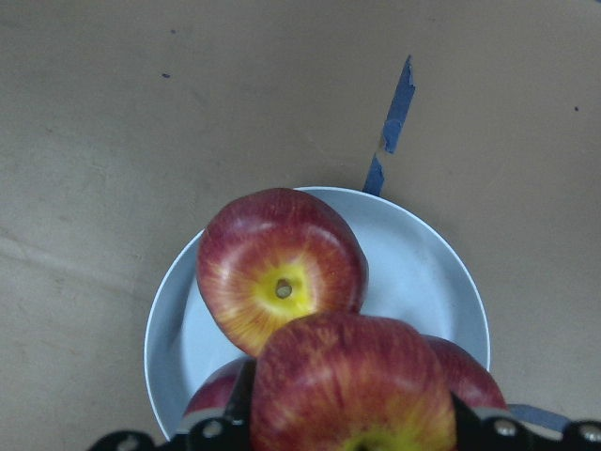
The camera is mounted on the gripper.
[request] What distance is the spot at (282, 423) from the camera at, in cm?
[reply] 11.4 cm
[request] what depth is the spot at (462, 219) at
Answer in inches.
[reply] 9.6 in
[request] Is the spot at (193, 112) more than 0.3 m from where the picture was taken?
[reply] no
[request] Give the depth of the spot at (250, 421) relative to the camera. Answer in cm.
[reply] 11.6 cm
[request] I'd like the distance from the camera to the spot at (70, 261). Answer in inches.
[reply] 9.6 in
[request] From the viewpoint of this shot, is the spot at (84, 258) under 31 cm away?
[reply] yes
